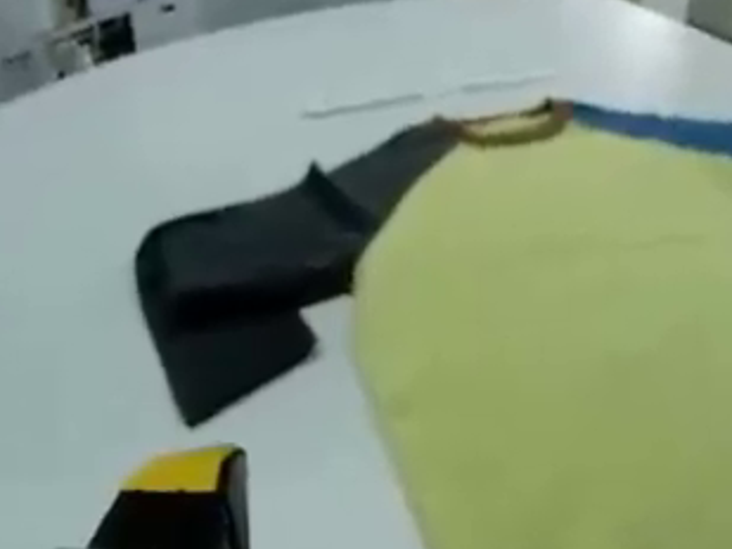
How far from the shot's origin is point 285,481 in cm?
21.5

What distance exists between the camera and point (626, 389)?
0.701ft

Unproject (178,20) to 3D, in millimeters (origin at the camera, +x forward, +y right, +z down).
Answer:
(1990, -927, -1107)

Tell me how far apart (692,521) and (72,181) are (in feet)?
2.04

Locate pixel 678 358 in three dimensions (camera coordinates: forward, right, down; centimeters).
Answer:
(21.9, 15.7, 4.6)

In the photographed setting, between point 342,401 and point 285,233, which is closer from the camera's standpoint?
point 342,401

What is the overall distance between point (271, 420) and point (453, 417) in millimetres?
90

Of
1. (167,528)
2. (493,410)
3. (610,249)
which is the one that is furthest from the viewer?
(610,249)

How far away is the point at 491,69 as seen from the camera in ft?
1.87

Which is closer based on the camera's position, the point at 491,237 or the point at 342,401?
the point at 342,401

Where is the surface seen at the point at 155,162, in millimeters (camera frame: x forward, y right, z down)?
(494, -229, -111)

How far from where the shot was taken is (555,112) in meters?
0.44

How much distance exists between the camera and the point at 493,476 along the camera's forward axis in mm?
197

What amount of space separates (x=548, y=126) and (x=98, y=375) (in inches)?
16.16

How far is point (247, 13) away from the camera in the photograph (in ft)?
3.29

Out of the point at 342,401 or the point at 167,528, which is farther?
the point at 342,401

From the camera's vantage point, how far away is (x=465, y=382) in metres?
0.24

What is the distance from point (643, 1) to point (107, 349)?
315.3 centimetres

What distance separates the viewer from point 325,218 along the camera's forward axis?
1.162ft

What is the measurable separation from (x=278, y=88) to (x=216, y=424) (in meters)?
0.47

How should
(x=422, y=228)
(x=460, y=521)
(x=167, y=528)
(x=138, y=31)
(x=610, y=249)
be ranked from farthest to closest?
1. (x=138, y=31)
2. (x=422, y=228)
3. (x=610, y=249)
4. (x=460, y=521)
5. (x=167, y=528)

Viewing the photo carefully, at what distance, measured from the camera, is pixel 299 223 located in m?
0.35

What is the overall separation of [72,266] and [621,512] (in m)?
0.42
